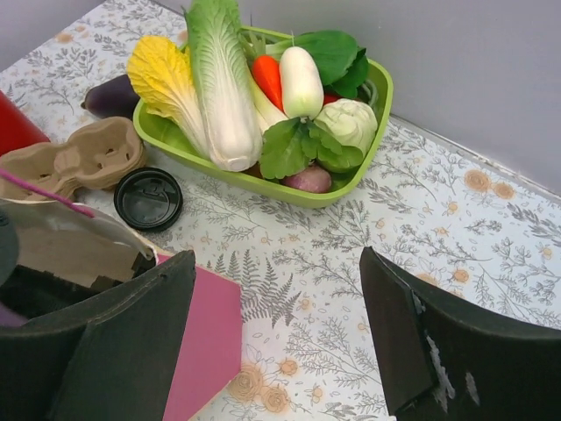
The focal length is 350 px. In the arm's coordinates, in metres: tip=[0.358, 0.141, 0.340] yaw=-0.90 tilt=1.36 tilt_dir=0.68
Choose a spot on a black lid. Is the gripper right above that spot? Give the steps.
Black lid: pixel (149, 197)
Going straight down, the gripper lands at: (286, 349)
Gap right in the image ≈ -0.201 m
Gap up in the image ≈ 0.203 m
Image right, in the arm's axes = (cos(yaw), sin(yaw)) = (cos(-0.90), sin(-0.90)) = (0.622, -0.783)
Image up, in the arm's axes = (-sin(yaw), cos(yaw)) = (0.783, 0.622)
Move = gap right × image right + gap up × image up = -0.201 × (0.622, -0.783) + 0.203 × (0.783, 0.622) = (0.034, 0.284) m
Target = tip + move = (0.358, 0.141) + (0.034, 0.284) = (0.392, 0.425) m
Distance to move = √(0.034² + 0.284²) = 0.286 m
Lined up (within 0.02 m)? 0.286 ≥ 0.02, so no
